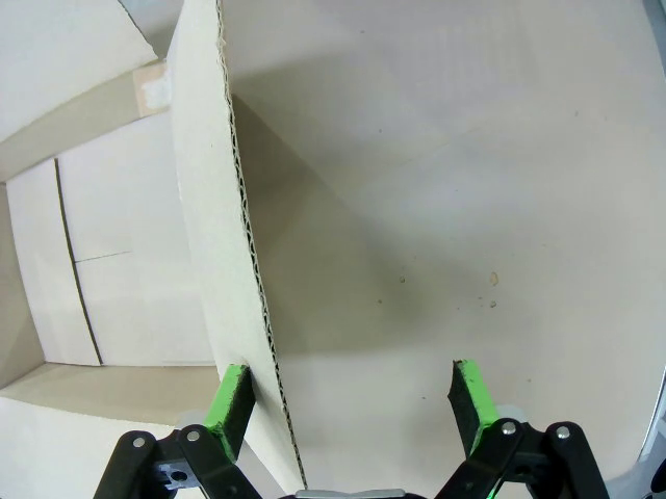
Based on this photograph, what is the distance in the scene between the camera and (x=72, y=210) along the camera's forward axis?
33.9 cm

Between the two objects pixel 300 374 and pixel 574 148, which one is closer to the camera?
pixel 574 148

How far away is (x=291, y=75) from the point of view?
0.947 feet

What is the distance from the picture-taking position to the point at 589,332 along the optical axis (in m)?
0.29

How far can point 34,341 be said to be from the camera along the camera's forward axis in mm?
380

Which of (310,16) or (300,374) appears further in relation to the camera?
(300,374)

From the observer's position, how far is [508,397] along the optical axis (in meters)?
0.31

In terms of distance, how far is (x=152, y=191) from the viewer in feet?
1.05

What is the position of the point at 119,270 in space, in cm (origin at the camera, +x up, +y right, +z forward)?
(-1.2, -22.0, 34.2)

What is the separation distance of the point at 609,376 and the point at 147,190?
489mm

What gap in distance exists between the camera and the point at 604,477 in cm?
30.9

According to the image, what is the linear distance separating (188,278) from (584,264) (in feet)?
1.18

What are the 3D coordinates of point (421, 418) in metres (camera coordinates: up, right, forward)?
(-0.150, 0.083, 0.325)

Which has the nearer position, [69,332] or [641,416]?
[641,416]

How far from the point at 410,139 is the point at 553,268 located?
6.46 inches

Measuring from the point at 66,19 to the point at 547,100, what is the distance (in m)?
0.35

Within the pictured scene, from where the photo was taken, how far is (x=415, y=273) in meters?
0.30

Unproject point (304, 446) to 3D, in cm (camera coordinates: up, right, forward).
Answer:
(-19.1, -3.0, 34.9)

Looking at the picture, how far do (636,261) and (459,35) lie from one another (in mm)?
260

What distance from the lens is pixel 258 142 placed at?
11.91 inches

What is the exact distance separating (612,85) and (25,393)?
26.46 inches
